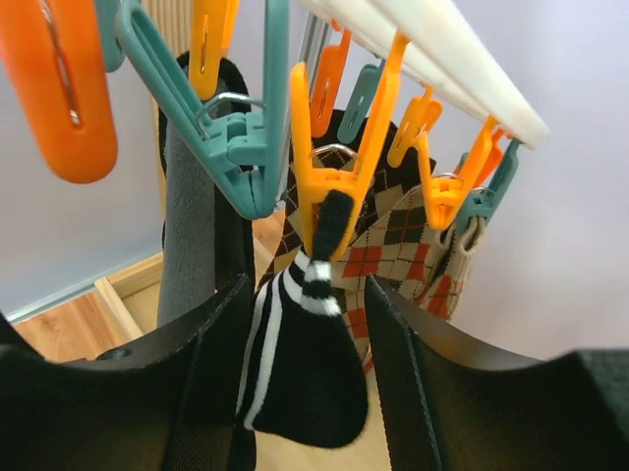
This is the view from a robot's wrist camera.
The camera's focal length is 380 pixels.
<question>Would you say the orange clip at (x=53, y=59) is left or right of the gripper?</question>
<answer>To center on the orange clip at (x=53, y=59), the arm must translate left.</answer>
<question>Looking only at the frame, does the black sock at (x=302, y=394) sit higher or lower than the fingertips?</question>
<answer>The black sock at (x=302, y=394) is lower in the frame.</answer>
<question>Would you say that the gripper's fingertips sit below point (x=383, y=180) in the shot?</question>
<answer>Yes.</answer>
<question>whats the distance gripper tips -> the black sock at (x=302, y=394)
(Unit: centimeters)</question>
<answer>The distance from the fingertips to the black sock at (x=302, y=394) is 4.2 centimeters.</answer>
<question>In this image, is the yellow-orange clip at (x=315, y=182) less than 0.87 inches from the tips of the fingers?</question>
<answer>no</answer>
